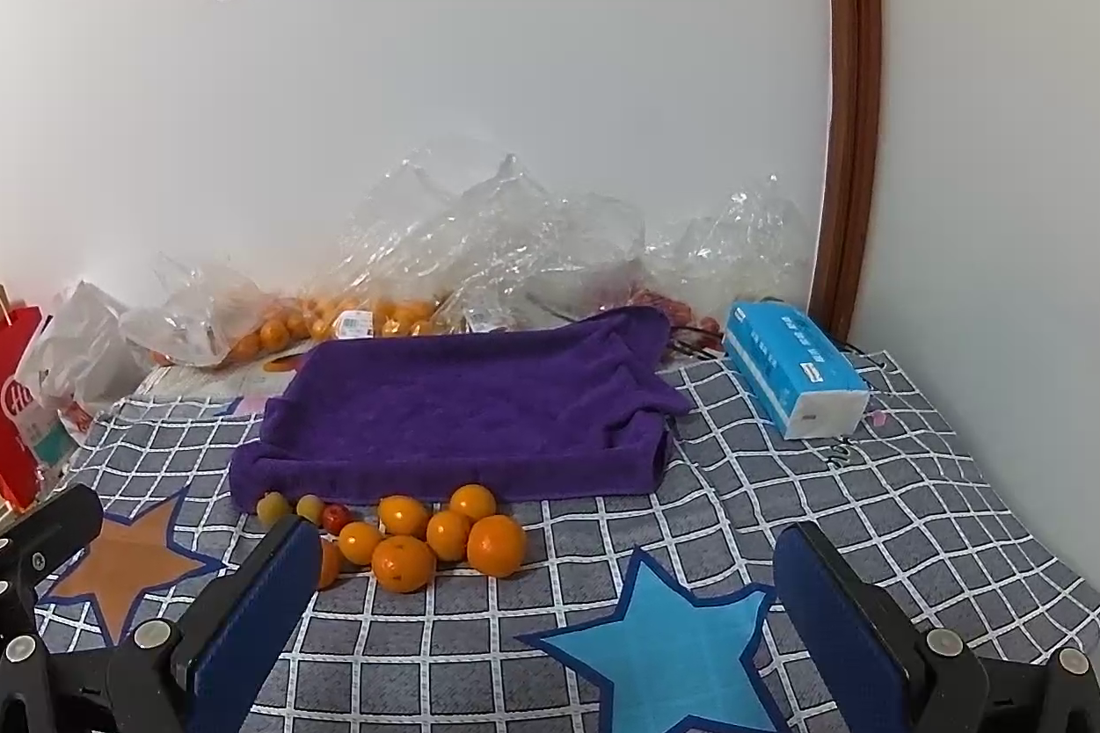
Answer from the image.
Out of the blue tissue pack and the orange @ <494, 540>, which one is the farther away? blue tissue pack
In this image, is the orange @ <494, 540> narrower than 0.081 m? yes
